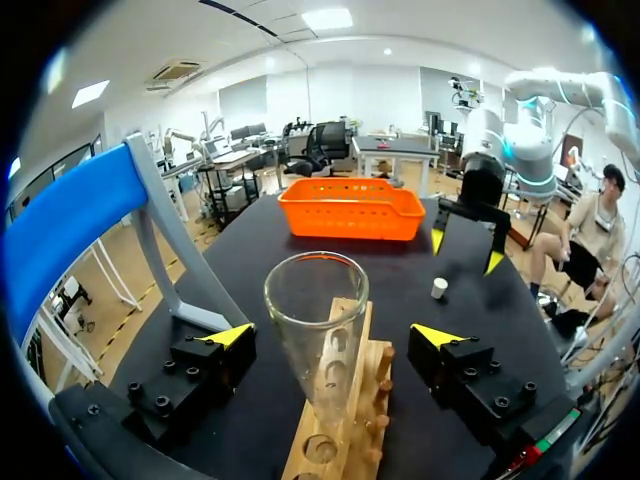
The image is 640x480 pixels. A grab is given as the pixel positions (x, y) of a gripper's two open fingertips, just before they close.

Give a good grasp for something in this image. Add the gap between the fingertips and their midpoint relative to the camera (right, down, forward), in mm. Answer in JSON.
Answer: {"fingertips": [[425, 287], [449, 297]], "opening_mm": 43, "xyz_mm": [164, 65, 292]}

